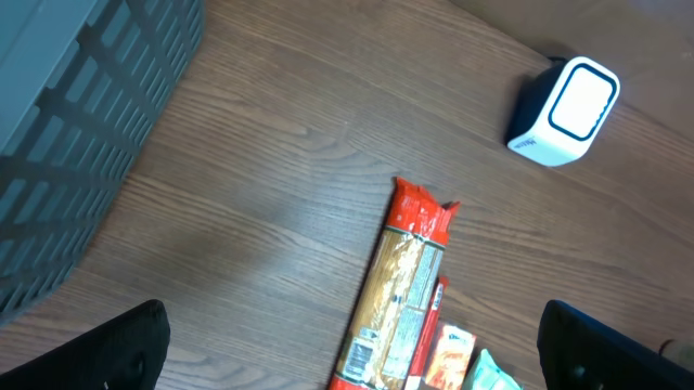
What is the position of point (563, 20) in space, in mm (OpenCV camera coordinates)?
(284, -233, 463)

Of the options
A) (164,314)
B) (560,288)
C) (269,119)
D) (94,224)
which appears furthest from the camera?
(560,288)

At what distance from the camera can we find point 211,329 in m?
0.39

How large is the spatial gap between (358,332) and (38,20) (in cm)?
38.0

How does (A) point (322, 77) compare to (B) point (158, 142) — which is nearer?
(B) point (158, 142)

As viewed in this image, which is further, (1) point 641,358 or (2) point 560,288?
(2) point 560,288

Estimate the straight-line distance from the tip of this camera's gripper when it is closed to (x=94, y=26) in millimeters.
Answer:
189

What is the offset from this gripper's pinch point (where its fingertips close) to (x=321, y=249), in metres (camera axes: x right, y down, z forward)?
(-0.033, 0.032, 0.331)

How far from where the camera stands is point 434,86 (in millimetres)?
480

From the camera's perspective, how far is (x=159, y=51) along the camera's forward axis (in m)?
0.28

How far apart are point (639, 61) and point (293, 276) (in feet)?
1.80

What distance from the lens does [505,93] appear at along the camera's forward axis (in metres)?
0.51

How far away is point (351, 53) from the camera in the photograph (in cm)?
45.2

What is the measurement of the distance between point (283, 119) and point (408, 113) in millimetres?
164

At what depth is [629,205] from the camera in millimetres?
563

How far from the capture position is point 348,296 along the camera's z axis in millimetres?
432

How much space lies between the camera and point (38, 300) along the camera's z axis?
0.925 ft

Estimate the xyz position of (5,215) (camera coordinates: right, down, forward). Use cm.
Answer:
(-17.5, 1.0, 17.8)

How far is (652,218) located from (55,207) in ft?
2.54

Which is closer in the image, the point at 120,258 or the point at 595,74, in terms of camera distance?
the point at 120,258

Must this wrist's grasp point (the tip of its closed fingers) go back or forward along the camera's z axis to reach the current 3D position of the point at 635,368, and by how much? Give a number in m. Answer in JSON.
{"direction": "back", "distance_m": 0.033}

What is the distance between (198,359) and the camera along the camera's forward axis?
1.262 feet

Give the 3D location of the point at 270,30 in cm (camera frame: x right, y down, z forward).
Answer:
(-9.6, -20.0, 42.6)

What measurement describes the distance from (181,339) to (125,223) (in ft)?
0.46

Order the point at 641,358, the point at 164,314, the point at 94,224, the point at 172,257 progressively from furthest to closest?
the point at 172,257
the point at 94,224
the point at 164,314
the point at 641,358

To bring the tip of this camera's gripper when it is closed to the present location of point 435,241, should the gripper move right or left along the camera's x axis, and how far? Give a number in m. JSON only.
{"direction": "right", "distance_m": 0.105}

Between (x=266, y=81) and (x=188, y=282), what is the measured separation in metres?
0.25
